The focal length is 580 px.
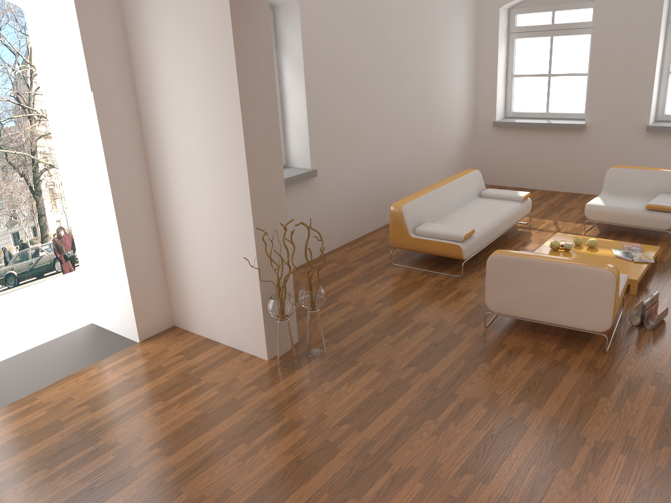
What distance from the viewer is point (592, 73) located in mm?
7857

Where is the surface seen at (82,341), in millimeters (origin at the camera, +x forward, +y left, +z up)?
(5148, 2244, -798)

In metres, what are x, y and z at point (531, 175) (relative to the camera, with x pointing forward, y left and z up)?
(8.78, -2.96, 1.15)

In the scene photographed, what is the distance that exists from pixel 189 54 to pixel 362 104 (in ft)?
10.1

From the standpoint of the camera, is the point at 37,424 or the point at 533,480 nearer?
the point at 533,480

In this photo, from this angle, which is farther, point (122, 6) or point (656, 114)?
point (656, 114)

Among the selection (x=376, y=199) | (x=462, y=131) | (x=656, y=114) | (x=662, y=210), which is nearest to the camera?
(x=662, y=210)

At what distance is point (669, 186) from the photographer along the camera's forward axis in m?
6.56

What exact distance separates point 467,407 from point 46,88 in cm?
386

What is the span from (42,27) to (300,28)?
2367mm

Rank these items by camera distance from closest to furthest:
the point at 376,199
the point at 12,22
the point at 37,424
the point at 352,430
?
the point at 352,430
the point at 37,424
the point at 12,22
the point at 376,199

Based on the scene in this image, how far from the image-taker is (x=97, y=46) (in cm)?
409

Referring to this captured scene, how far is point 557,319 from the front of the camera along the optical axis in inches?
168

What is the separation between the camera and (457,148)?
8.75 meters

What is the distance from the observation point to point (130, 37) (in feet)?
13.9

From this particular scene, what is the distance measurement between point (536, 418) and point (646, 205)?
3.76 metres

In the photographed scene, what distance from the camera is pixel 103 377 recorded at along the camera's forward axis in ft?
14.0

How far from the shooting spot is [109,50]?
164 inches

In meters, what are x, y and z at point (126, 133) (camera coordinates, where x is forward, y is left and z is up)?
(4.37, 1.57, 0.89)

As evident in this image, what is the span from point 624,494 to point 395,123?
208 inches

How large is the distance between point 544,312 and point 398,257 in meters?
2.24

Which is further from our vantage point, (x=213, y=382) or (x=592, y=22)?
(x=592, y=22)

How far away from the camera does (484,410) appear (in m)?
3.62
